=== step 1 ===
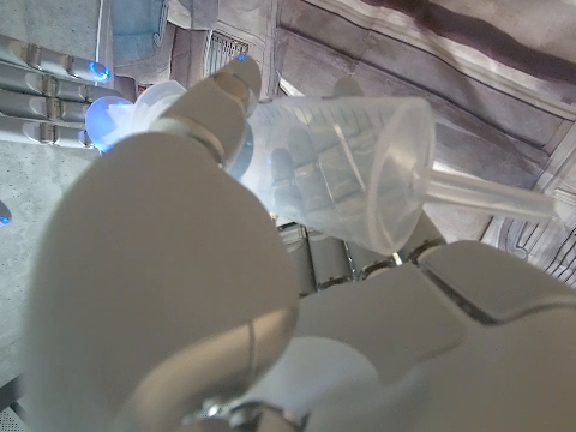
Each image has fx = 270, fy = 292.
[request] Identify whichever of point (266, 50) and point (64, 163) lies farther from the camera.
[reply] point (64, 163)
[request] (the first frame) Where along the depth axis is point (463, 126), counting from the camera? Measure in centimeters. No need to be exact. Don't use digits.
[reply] forty-five centimetres
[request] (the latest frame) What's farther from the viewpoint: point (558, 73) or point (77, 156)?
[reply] point (77, 156)
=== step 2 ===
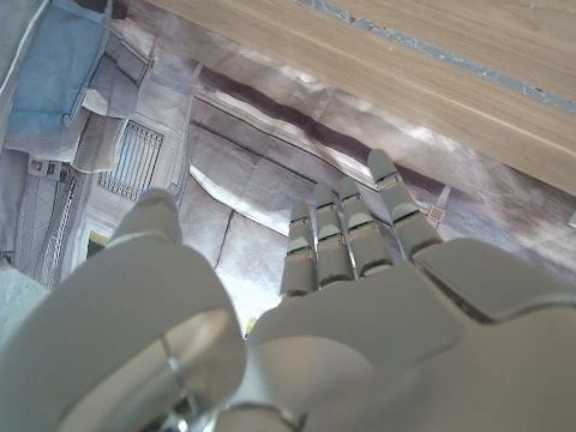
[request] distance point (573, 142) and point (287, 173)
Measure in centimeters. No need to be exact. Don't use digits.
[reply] forty-three centimetres
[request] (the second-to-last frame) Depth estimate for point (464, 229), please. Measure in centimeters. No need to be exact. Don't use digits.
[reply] forty-nine centimetres
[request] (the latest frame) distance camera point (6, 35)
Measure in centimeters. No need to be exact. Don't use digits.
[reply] seventy-five centimetres
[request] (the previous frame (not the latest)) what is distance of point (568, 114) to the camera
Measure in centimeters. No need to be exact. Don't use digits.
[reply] forty centimetres
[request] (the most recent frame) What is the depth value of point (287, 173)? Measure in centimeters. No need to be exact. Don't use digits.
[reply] fifty-six centimetres
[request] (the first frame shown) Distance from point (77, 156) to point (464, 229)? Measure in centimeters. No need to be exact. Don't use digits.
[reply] one hundred twelve centimetres
